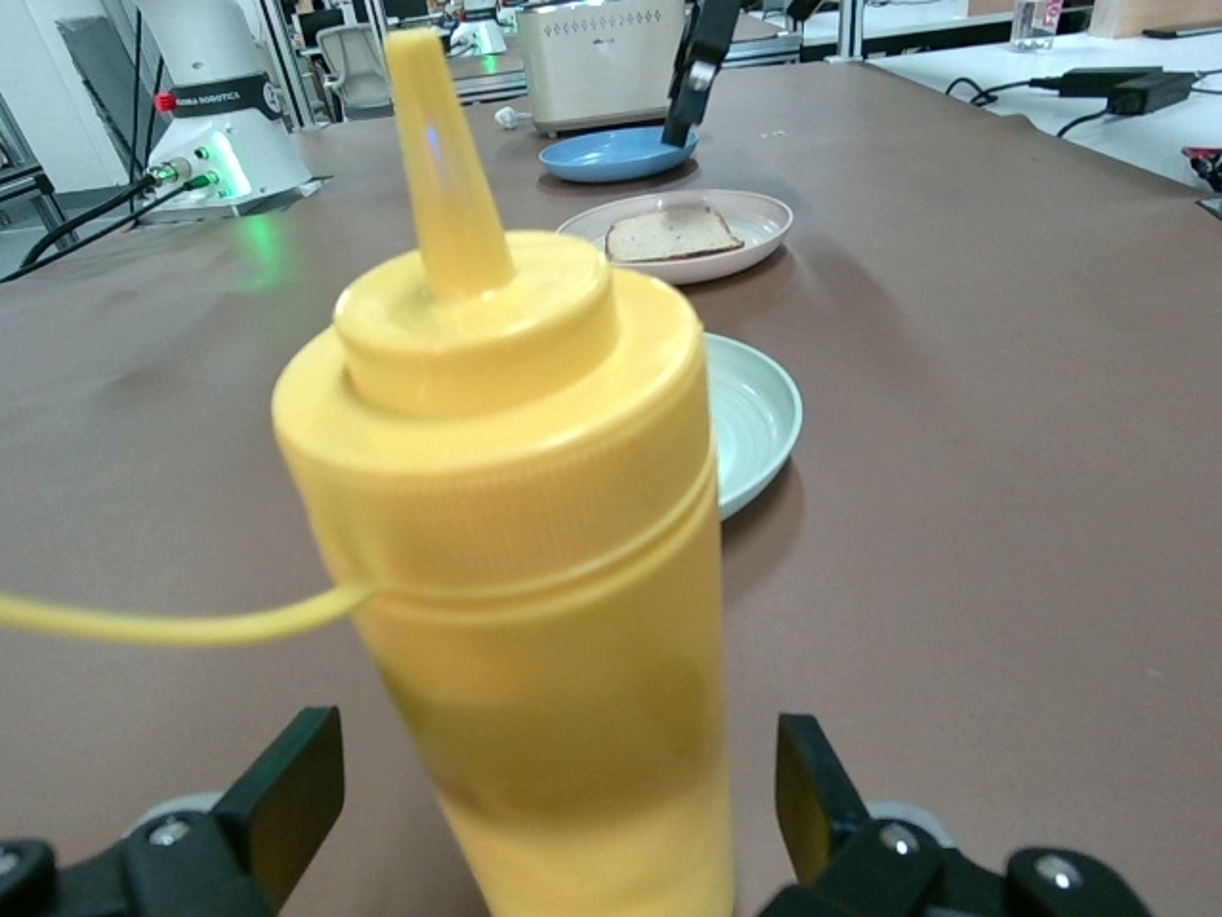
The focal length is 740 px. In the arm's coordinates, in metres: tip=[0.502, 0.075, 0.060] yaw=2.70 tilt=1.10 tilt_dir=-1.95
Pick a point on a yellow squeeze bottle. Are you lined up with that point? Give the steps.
Yellow squeeze bottle: pixel (493, 428)
Spot straight below the gripper: (567, 730)
Offset right in the picture ~ 0.008 m (measured parallel to the ground, though from here the point appears left of the landing spot)
Offset up in the picture ~ -0.029 m (measured parallel to the ground, though from here the point appears above the landing spot)
Picture right, in the arm's axes = (cos(yaw), sin(yaw)) = (cos(2.70), sin(2.70)) = (-0.904, 0.427)
Picture up, in the arm's axes = (-sin(yaw), cos(yaw)) = (-0.427, -0.904)
Move = offset right * picture right + offset up * picture up = 0.008 * (-0.904, 0.427) + (-0.029) * (-0.427, -0.904) = (0.005, 0.030) m
Target = tip + move = (0.502, 0.075) + (0.005, 0.030) = (0.507, 0.105) m
Length of the move = sqrt(0.005**2 + 0.030**2) = 0.030 m
Lined up (within 0.02 m)? 0.030 >= 0.02, so no
